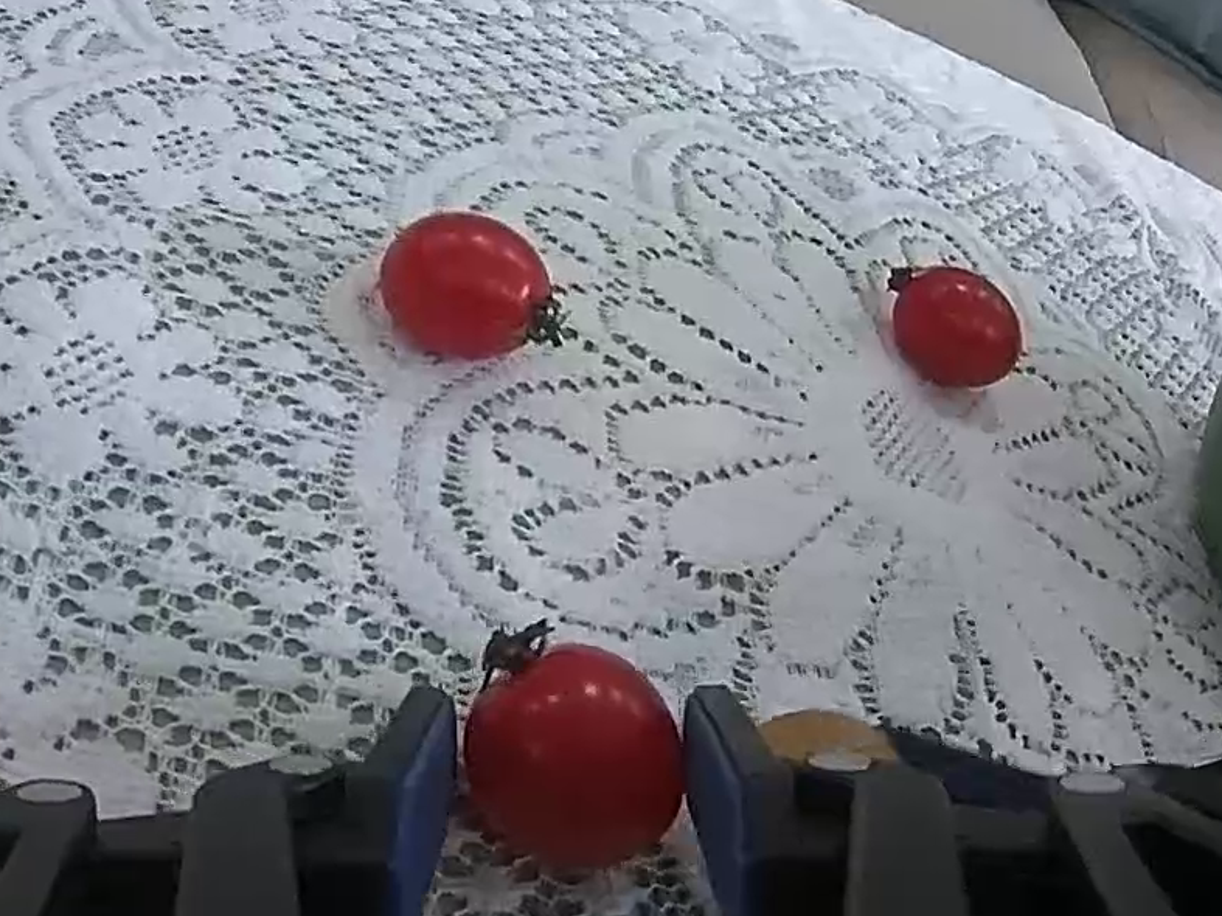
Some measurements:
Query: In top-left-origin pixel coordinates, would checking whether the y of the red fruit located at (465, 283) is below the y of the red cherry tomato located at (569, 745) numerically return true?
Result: Yes.
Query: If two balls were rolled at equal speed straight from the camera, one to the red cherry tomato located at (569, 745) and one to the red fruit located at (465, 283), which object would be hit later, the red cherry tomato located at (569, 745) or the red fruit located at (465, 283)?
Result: The red fruit.
